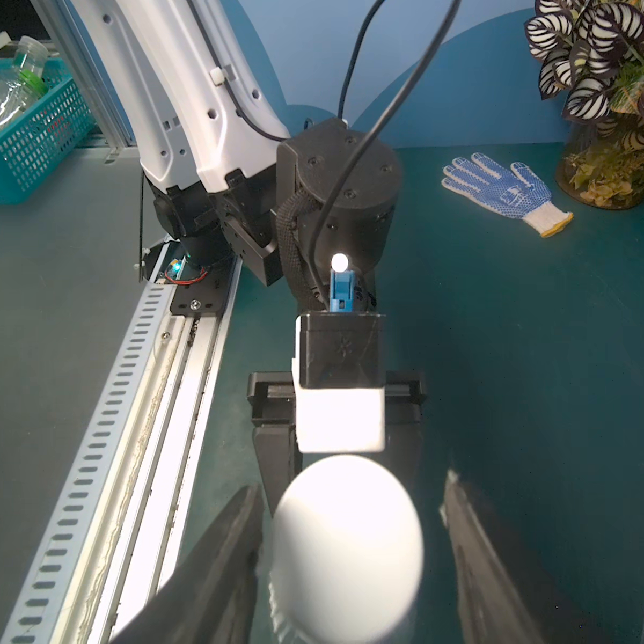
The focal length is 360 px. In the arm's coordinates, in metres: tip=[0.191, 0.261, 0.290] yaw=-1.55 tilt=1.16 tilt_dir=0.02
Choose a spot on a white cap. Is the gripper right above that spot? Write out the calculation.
White cap: at (349, 545)
Where the gripper would land: (368, 510)
Gap right in the picture ≈ -0.005 m
Gap up in the picture ≈ -0.008 m
Picture right, in the arm's axes = (cos(yaw), sin(yaw)) = (cos(-1.55), sin(-1.55)) = (0.021, -1.000)
Picture up, in the arm's axes = (-sin(yaw), cos(yaw)) = (1.000, 0.021)
Move = gap right · picture right + gap up · picture up = -0.005 · (0.021, -1.000) + (-0.008) · (1.000, 0.021) = (-0.008, 0.005) m
New position = tip + move = (0.191, 0.261) + (-0.008, 0.005) = (0.183, 0.266) m
Length of the move = √((-0.008)² + 0.005²) = 0.009 m
Lined up (within 0.02 m)? 0.009 < 0.02, so yes
